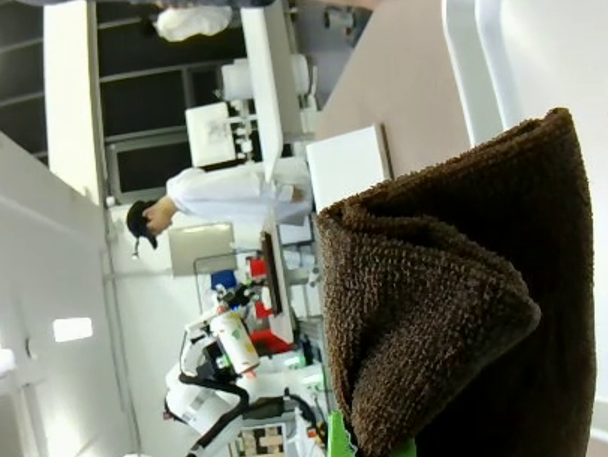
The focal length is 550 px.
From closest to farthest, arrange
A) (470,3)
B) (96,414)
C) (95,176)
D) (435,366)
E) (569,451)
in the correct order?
(435,366), (569,451), (470,3), (96,414), (95,176)

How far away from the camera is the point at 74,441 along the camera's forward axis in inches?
146.86

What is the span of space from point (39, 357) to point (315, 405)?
2217 millimetres

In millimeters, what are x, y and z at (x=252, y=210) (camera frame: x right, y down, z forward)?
(-232, -84, 2462)

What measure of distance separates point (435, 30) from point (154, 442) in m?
5.78

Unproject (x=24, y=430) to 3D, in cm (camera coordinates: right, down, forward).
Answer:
(-172.6, 122.7, 291.0)

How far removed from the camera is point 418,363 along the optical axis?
0.11 m

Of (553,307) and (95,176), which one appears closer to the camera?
(553,307)

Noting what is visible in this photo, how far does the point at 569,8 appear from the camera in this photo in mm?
305

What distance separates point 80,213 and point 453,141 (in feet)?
17.46

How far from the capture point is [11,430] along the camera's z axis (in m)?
2.74

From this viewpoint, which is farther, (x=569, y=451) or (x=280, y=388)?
(x=280, y=388)

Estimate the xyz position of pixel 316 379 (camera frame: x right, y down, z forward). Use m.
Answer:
(0.061, 0.665, 2.350)

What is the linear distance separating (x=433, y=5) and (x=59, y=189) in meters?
4.87

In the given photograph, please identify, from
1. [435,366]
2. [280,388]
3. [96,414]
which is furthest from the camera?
[96,414]

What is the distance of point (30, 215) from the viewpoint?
3.89 meters

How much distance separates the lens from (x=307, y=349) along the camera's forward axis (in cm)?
266.4

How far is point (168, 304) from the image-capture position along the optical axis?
588.0cm

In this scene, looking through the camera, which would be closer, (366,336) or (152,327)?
(366,336)

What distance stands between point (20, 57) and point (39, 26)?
1.433ft

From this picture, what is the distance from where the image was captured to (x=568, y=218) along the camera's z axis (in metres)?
0.12

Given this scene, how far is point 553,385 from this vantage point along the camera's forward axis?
12.9 cm

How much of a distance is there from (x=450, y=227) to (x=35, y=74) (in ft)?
20.95
